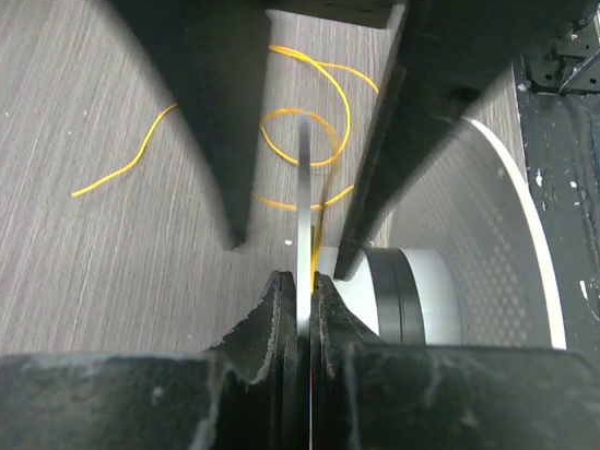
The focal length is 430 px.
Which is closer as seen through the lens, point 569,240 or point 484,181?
point 484,181

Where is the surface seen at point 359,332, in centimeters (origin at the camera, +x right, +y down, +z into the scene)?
(1.3, 2.3, 9.1)

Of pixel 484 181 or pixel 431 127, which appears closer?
pixel 431 127

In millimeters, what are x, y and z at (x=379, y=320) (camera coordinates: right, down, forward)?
(30, 36, 162)

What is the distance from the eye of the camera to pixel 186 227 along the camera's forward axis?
32.5cm

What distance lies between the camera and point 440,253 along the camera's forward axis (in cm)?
17.8

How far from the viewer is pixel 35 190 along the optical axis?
13.18 inches

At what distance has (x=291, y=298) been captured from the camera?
0.116 m

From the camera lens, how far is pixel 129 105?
0.367 metres

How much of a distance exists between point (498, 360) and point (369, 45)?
16.07 inches

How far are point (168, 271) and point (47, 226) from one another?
10.1cm

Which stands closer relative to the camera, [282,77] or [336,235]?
[336,235]

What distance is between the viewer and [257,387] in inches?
1.70

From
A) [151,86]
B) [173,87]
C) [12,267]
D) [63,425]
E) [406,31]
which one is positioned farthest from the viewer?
[151,86]

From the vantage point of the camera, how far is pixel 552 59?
385 mm

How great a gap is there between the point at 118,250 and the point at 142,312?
0.052 m

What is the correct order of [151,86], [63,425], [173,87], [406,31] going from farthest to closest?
[151,86]
[173,87]
[406,31]
[63,425]

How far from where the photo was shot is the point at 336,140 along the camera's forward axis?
0.357 m

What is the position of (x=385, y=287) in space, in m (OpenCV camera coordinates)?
(0.034, 0.025, 0.169)

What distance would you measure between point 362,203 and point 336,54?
1.052ft

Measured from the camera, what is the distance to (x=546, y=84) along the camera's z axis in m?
0.374

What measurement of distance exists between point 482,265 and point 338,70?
0.943 feet
